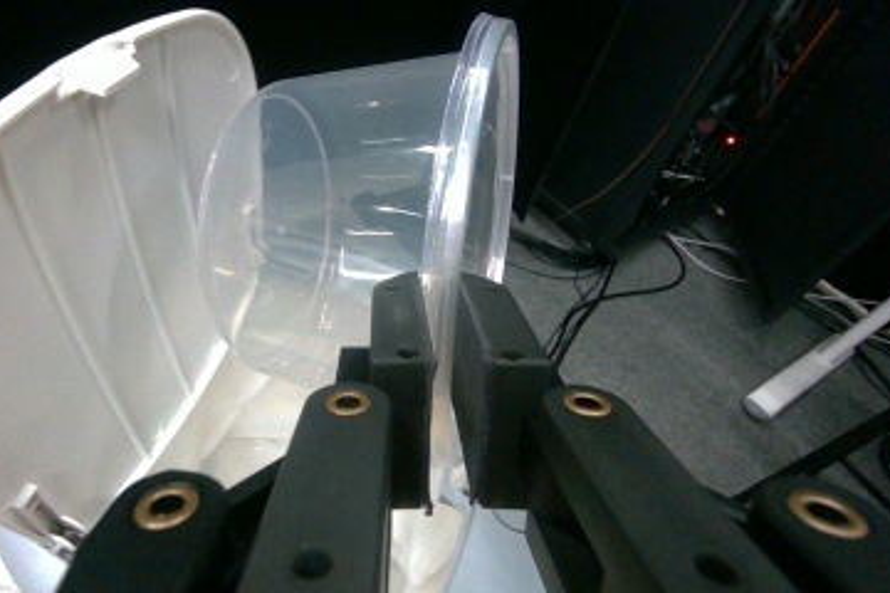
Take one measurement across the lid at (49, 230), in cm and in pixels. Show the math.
Actual span ≈ 12.9 cm
Edge pixels: (13, 528), (71, 54)
Apparent span = √((71 - 13)² + (528 - 54)²) = 478 px
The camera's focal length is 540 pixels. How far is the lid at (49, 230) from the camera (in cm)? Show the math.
Depth = focal length · actual span / apparent span = 540 · 12.9 / 478 = 14.6 cm
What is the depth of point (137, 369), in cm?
19.5
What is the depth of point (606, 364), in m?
1.390
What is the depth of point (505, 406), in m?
0.078
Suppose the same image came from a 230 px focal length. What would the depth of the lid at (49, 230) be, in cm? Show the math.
Depth = focal length · actual span / apparent span = 230 · 12.9 / 478 = 6.2 cm
